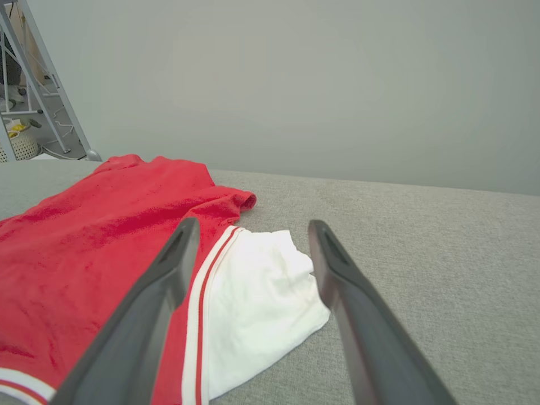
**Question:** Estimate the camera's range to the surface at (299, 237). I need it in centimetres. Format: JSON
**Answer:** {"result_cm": 28.0}

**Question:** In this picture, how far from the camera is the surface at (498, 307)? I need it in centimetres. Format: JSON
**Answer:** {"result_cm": 22.7}

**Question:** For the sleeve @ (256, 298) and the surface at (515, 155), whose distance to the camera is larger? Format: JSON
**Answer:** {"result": "surface at (515, 155)"}

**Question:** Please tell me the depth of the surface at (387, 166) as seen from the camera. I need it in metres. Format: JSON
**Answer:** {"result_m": 0.548}

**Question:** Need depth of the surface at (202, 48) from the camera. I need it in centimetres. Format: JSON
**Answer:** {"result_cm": 48.8}

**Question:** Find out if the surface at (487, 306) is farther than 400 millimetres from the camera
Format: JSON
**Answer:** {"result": false}

